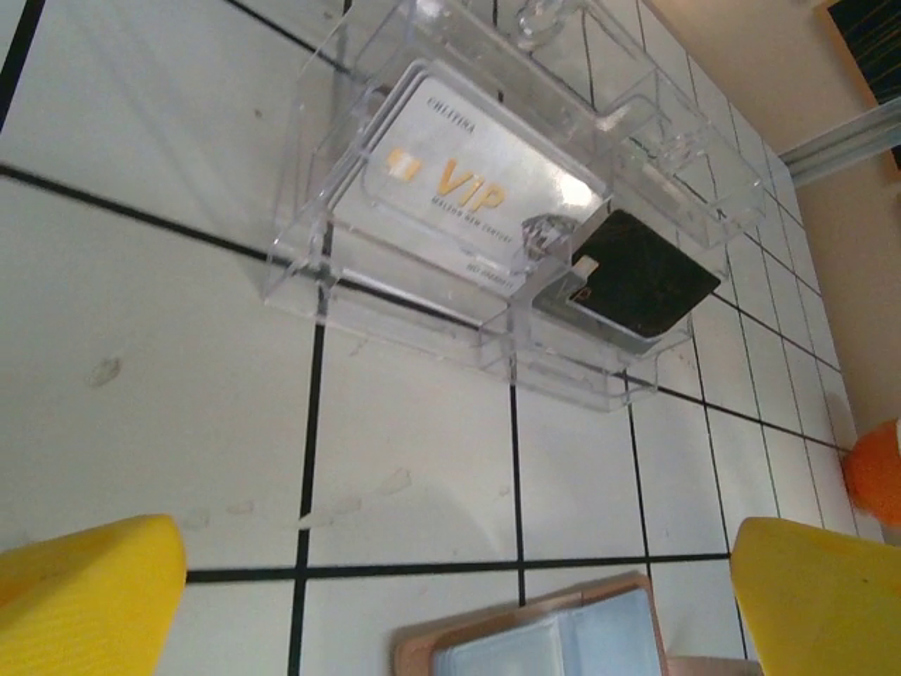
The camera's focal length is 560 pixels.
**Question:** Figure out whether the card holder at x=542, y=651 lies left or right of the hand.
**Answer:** Confirmed: right.

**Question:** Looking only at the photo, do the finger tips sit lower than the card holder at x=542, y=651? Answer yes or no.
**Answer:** No.

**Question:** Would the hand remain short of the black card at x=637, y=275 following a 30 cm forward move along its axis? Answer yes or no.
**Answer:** No.

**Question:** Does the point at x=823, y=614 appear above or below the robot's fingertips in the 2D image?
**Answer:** In the 2D image, the point at x=823, y=614 is below the robot's fingertips.

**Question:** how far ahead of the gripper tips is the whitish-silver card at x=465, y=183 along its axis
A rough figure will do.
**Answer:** Roughly 12 cm.

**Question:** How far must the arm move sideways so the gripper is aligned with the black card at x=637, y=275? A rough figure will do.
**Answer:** 8 cm to the right, more or less.

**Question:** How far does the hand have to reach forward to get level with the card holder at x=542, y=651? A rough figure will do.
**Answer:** 7 cm.

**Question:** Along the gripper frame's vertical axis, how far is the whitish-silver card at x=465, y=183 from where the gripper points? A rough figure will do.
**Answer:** Move the gripper 4 cm up.

